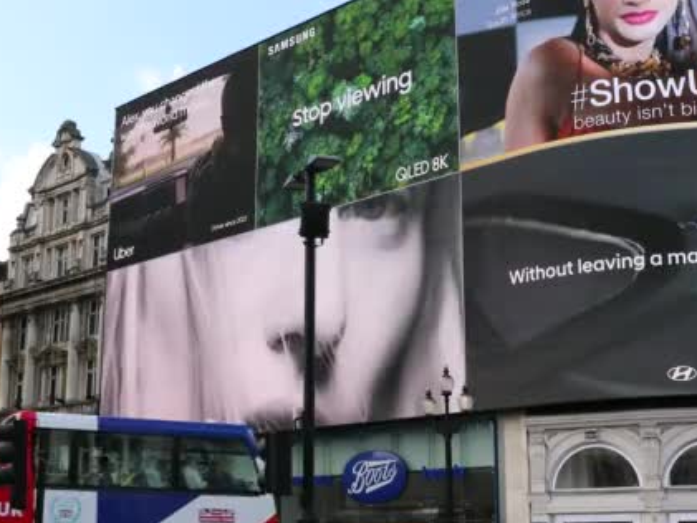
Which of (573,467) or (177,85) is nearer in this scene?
(573,467)

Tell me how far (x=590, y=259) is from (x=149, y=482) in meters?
17.3

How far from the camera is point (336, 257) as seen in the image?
135 feet

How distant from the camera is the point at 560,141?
1409 inches

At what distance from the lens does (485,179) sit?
1459 inches

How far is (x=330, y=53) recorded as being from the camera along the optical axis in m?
43.7

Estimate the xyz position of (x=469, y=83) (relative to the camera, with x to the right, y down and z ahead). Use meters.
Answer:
(3.80, -5.59, 38.38)

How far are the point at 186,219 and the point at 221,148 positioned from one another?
317 centimetres

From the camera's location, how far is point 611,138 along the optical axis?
115 feet

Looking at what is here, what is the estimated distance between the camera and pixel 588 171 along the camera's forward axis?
35.1 meters

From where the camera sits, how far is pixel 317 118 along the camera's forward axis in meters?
43.3

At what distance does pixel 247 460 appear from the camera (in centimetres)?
2221

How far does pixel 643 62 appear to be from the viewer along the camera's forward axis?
3524cm

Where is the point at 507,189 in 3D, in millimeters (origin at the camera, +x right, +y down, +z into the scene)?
(4741, -2150, 36467)

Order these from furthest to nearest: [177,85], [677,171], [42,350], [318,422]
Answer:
[42,350] → [177,85] → [318,422] → [677,171]

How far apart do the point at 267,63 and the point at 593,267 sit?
56.3 ft

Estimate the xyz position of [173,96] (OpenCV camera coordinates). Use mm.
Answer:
(-7214, -6772, 49905)

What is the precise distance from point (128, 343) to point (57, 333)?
1436cm

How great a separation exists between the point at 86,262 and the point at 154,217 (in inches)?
483

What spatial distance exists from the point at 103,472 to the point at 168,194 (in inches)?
1131

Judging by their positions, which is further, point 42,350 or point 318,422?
point 42,350

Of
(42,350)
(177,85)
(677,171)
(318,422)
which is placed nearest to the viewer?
(677,171)
